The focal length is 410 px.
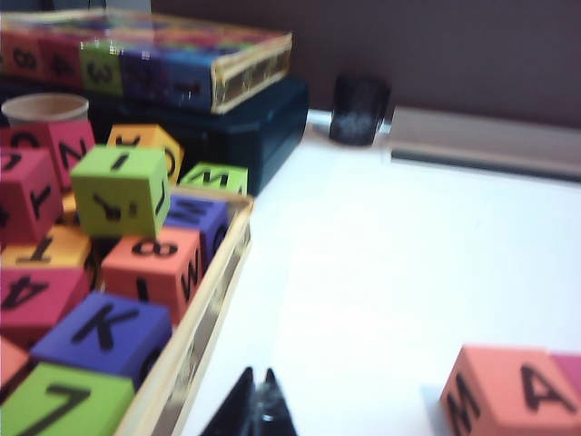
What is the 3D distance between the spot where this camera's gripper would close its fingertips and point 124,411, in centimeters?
12.2

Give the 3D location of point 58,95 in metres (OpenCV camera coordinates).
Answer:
(-0.236, -0.121, 0.407)

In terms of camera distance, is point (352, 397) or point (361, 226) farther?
point (361, 226)

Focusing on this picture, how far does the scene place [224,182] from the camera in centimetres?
38.7

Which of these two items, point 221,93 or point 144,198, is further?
point 221,93

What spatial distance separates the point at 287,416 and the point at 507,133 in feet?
2.25

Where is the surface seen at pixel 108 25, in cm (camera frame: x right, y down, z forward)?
(-24.9, -25.4, 54.4)

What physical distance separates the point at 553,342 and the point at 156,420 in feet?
0.95

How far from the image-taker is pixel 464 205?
50.5cm

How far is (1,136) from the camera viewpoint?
0.30 meters

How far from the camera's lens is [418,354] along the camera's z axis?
296mm

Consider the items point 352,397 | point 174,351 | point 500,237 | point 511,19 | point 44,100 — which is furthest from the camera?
point 511,19

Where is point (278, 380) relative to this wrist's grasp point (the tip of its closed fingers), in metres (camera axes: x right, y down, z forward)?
(-0.004, 0.066, 0.171)

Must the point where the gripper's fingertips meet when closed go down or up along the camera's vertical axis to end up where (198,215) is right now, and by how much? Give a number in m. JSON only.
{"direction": "up", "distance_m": 0.041}

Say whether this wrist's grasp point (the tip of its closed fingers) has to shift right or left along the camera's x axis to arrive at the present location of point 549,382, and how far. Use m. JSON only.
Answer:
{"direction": "right", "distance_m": 0.148}

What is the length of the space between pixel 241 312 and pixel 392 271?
0.15m

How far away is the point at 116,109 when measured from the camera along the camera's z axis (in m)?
0.42

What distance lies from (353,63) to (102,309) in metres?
0.57

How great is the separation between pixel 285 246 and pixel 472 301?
0.566 ft

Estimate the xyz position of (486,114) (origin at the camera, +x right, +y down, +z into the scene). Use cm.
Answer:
(30.7, -17.0, 67.7)

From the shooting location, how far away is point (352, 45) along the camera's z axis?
2.170ft

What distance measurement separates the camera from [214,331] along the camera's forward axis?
292 mm

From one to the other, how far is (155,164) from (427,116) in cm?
50.0

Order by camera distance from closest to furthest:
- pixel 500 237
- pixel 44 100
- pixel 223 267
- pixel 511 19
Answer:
pixel 223 267, pixel 44 100, pixel 500 237, pixel 511 19

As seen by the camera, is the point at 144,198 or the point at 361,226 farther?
the point at 361,226

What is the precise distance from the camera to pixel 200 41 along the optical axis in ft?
1.67

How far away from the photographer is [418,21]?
0.63 m
